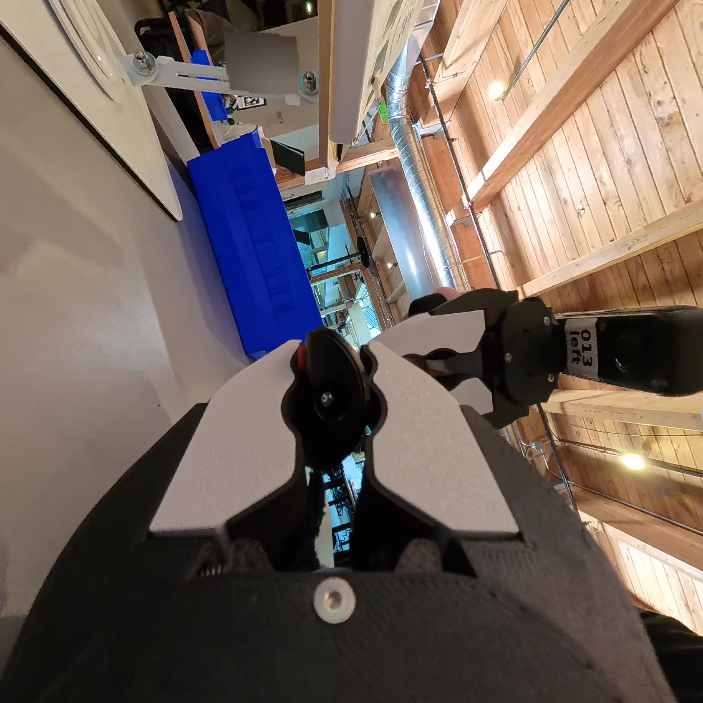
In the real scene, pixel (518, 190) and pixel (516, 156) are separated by 20.3 inches, point to point.
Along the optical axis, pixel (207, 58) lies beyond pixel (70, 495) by 78.8 inches.
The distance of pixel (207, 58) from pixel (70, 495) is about 110.2 inches.
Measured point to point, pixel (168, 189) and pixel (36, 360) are 10.0 inches apart.
